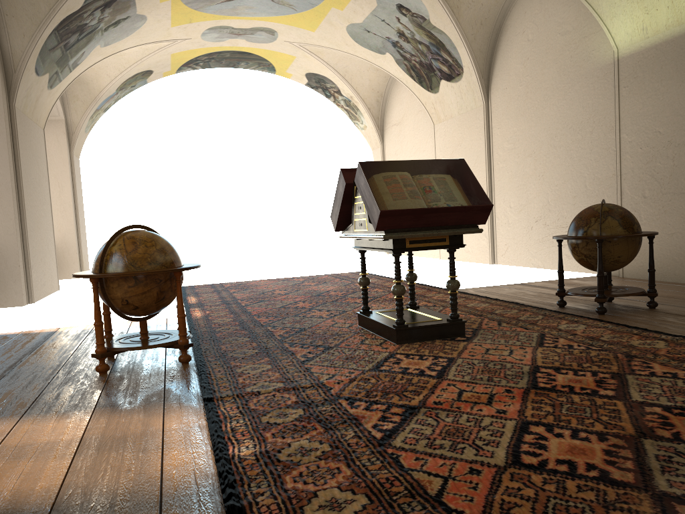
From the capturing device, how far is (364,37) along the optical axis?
1742 cm

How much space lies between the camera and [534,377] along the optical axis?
4.70 metres

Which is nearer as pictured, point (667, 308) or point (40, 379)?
point (40, 379)

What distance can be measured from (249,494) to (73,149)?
19.7 m

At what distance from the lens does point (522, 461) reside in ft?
10.3

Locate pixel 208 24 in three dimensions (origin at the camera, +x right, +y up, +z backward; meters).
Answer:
(-3.98, 7.25, -17.61)

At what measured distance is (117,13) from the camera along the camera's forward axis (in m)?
14.3

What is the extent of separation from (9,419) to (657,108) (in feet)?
34.2

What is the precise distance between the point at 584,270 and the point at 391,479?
34.6ft

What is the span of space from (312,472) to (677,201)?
29.8 feet

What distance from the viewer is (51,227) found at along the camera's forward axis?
603 inches

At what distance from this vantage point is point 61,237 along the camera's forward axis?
1962 cm

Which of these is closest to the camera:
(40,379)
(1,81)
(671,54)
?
(40,379)

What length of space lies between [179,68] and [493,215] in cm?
1301

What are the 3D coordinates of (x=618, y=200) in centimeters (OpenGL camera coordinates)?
(519, 129, -1114)

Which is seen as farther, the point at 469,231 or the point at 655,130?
the point at 655,130

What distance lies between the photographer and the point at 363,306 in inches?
291

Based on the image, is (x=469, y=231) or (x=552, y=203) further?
(x=552, y=203)

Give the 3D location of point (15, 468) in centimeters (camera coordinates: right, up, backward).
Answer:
(-194, -119, -352)

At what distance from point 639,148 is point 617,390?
7.73 m

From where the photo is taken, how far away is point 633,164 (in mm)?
10708

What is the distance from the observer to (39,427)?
14.0 ft

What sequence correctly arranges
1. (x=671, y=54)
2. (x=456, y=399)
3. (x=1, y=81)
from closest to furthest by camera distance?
1. (x=456, y=399)
2. (x=671, y=54)
3. (x=1, y=81)
